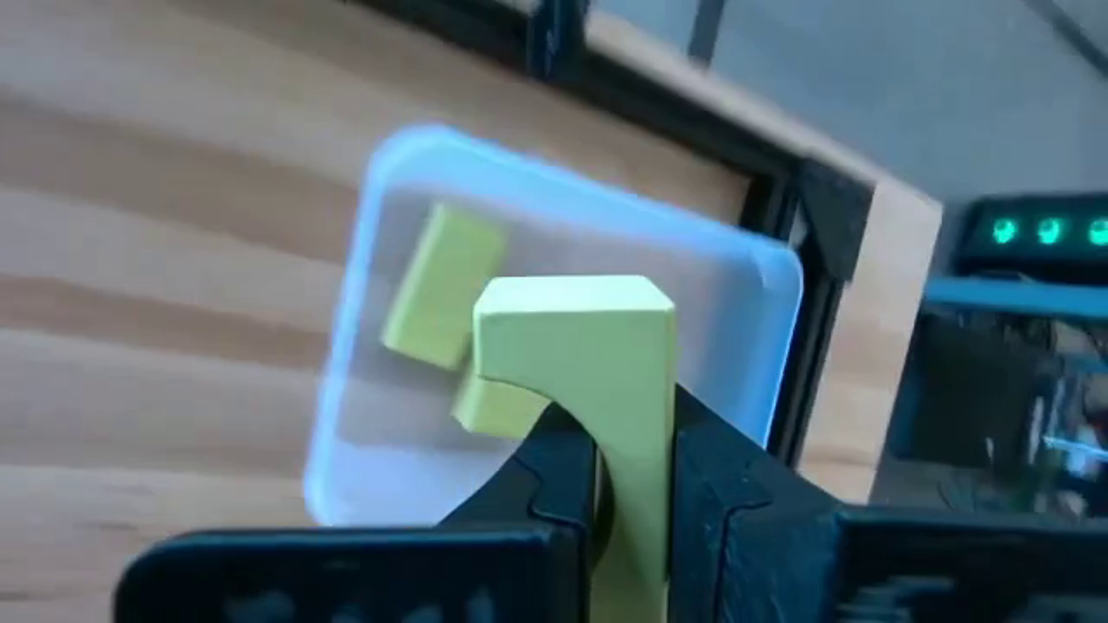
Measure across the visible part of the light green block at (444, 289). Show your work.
True size ≈ 6.4 cm
Edges: (417, 359), (474, 214)
Apparent size = sqrt((474 - 417)^2 + (359 - 214)^2) = 156 px
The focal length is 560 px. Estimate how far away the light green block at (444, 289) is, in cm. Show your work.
Distance = focal length * true size / apparent size = 560 * 6.4 / 156 = 23.0 cm
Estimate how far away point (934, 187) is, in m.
1.799
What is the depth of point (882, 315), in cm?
38.9
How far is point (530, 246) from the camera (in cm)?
26.2
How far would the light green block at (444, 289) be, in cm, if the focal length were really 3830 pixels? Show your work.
Distance = focal length * true size / apparent size = 3830 * 6.4 / 156 = 157.1 cm
